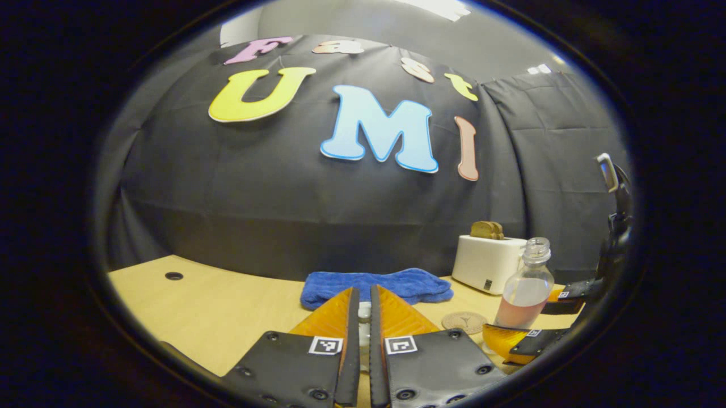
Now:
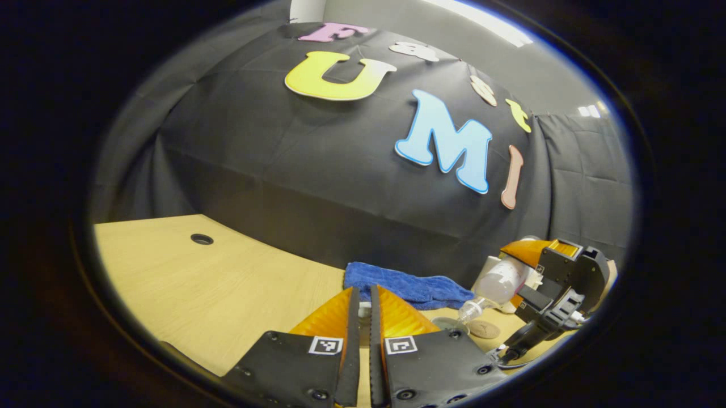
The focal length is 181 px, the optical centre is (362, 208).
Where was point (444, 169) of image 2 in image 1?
[381, 157]
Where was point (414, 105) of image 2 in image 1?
[337, 102]
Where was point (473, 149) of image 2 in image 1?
[411, 130]
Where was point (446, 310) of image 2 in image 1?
[422, 306]
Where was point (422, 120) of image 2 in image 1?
[346, 115]
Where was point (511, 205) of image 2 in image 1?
[473, 176]
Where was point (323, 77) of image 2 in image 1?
[243, 98]
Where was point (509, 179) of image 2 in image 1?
[463, 150]
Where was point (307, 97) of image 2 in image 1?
[229, 123]
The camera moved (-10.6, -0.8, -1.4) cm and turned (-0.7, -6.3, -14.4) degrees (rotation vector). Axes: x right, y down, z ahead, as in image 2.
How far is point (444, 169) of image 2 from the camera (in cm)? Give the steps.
Same point in image 1: (381, 157)
Lens distortion: too large to triangulate
Depth by eye ≈ 51.5 cm
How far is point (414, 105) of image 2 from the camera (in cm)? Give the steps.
Same point in image 1: (337, 102)
Lens distortion: too large to triangulate
Depth by eye ≈ 50.4 cm
